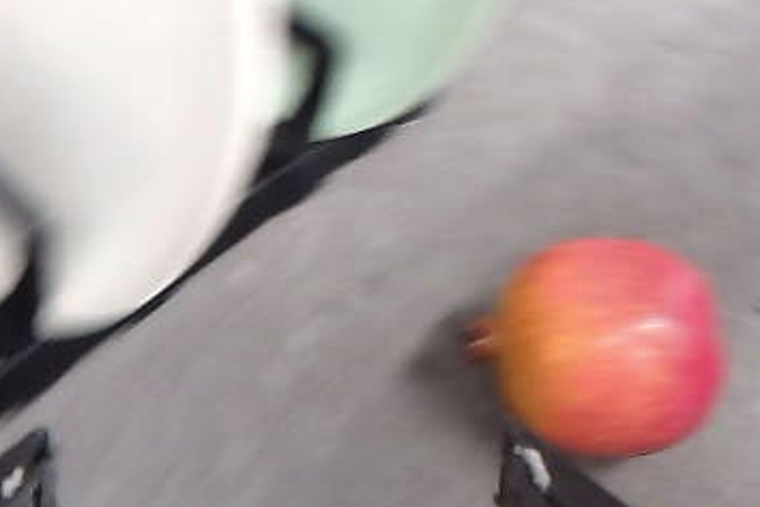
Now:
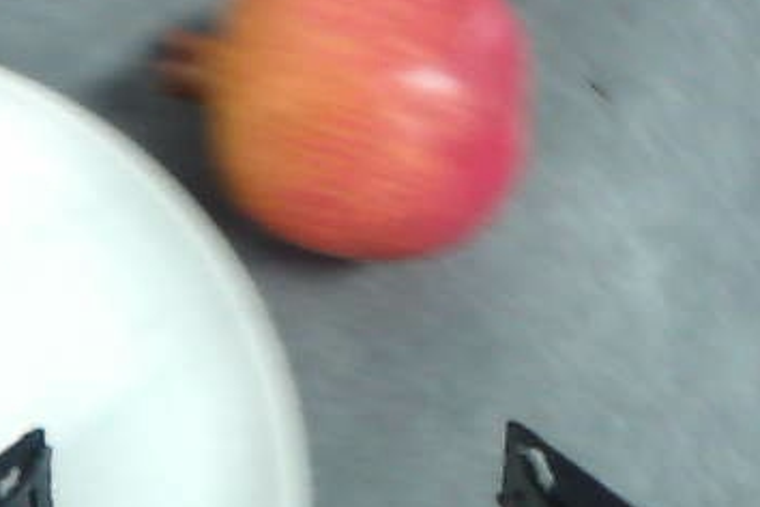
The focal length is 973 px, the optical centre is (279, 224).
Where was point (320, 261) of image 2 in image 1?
[592, 459]
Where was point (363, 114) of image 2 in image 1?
[616, 352]
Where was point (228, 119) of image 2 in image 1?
[524, 367]
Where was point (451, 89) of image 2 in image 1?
[671, 328]
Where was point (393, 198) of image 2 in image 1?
[646, 403]
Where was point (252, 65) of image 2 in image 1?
[536, 331]
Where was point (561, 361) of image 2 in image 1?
out of view
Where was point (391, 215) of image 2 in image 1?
[646, 415]
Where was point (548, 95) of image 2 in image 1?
[725, 322]
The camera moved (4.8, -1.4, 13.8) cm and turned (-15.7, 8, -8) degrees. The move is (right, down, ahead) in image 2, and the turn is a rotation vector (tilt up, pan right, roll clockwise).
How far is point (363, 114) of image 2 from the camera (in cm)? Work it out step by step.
Match in image 1: (616, 352)
Lens distortion: small
Corrected for the turn = (616, 352) rotated by (15.7, -8, 8) degrees = (467, 119)
Disparity in x = 467 - 363 = 104 px
Pixels from centre = 467 - 279 = 188 px
Depth = (focal length * move right - pixels from centre * move ahead) / disparity = (973 * 4.8 - 188 * 13.8) / 104 = (4670.4 - 2594.4) / 104 = 2076 / 104 = 20.0 cm
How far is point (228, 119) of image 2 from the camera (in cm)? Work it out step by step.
Match in image 1: (524, 367)
Lens distortion: small
Corrected for the turn = (524, 367) rotated by (15.7, -8, 8) degrees = (379, 121)
Disparity in x = 379 - 228 = 151 px
Pixels from centre = 379 - 279 = 100 px
Depth = (focal length * move right - pixels from centre * move ahead) / disparity = (973 * 4.8 - 100 * 13.8) / 151 = (4670.4 - 1380) / 151 = 3290.4 / 151 = 21.8 cm
